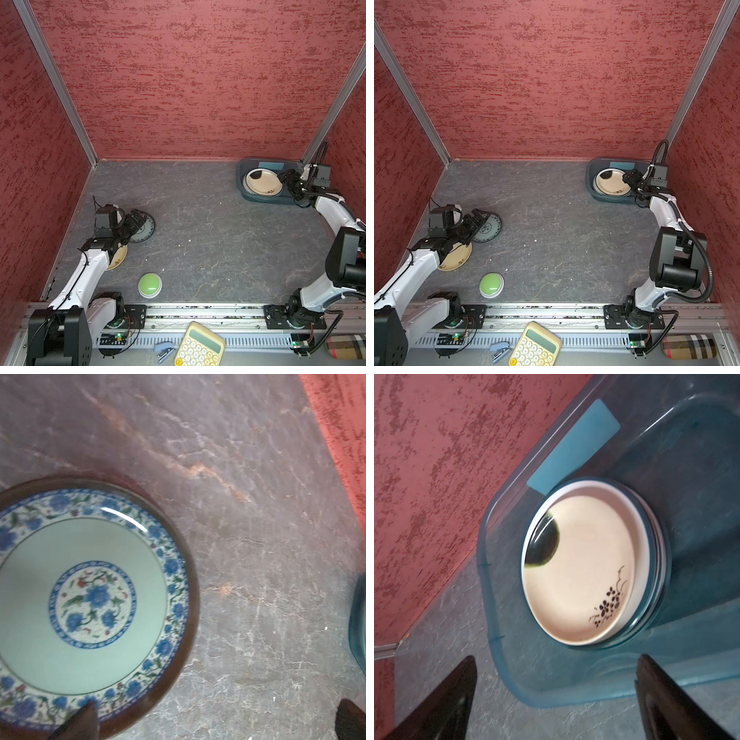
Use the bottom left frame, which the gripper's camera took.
Depth-wise, along the approach, the blue-patterned plate at (76,600) lies in front of the fingers by 7.3 cm.
The lateral shift required before the jaws line up with the blue-patterned plate at (76,600) is 8.9 cm left.
Seen from the wrist camera, the blue-patterned plate at (76,600) sits off the gripper axis vertically, at 0.4 cm up.
